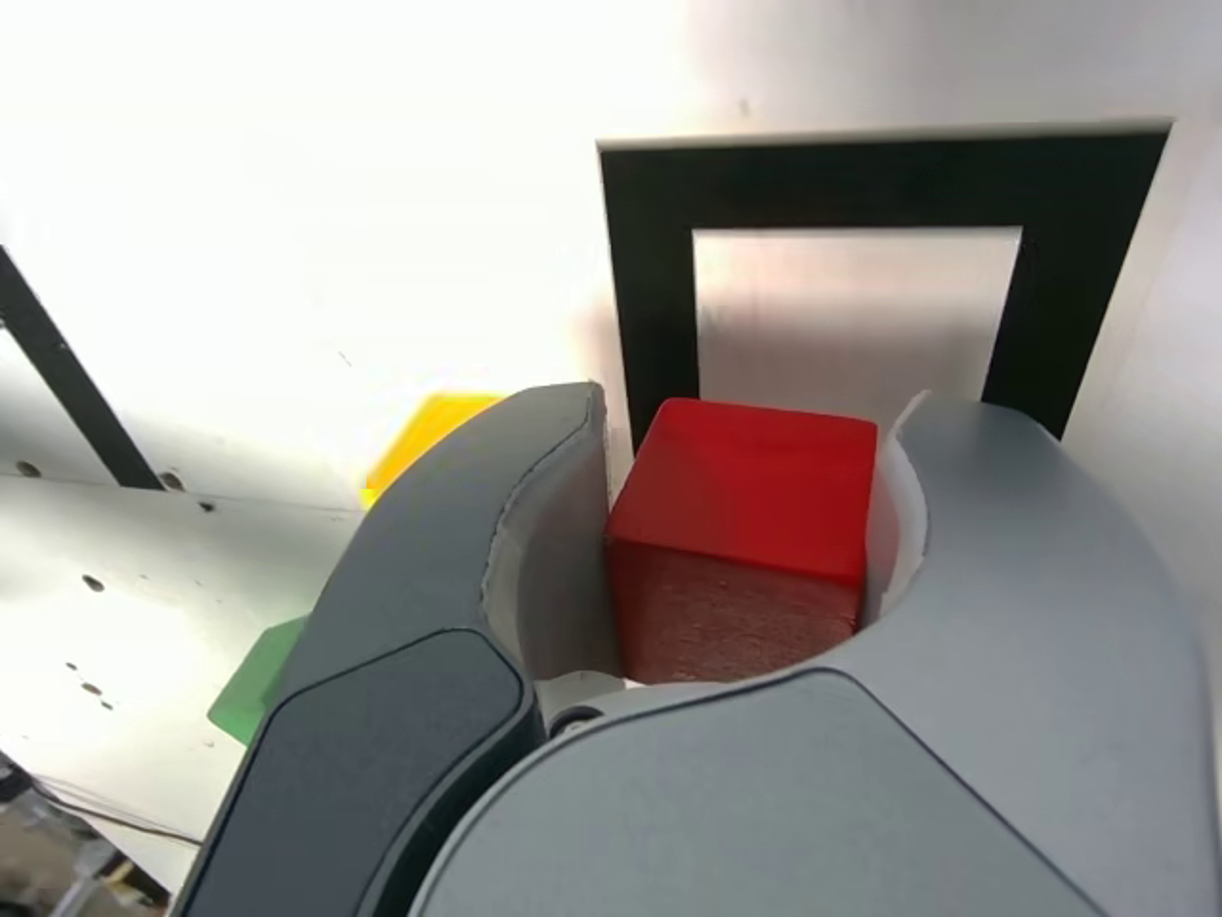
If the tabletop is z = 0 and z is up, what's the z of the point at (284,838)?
About 128 mm.
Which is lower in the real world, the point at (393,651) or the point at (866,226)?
The point at (866,226).
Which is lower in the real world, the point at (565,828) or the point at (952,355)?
The point at (952,355).
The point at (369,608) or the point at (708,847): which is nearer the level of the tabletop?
The point at (369,608).
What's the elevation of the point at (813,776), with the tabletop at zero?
About 117 mm.
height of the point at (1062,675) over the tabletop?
About 104 mm.
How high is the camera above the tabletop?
About 146 mm.
